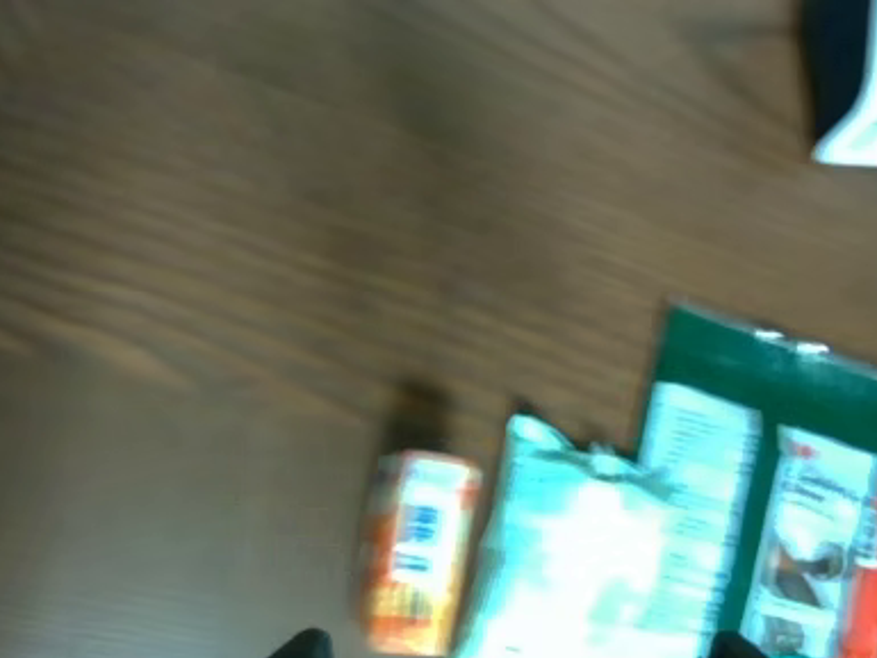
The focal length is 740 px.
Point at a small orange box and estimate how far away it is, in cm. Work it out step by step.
Location: (427, 490)
Endpoints: (396, 652), (431, 455)
Apparent size = √((431 − 396)² + (652 − 455)²) = 200 px
Real size ≈ 7.3 cm
Distance = focal length × real size ÷ apparent size = 740 × 7.3 ÷ 200 = 27.0 cm
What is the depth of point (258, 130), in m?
0.327
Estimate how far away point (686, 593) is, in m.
0.349
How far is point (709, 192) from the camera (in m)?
0.396
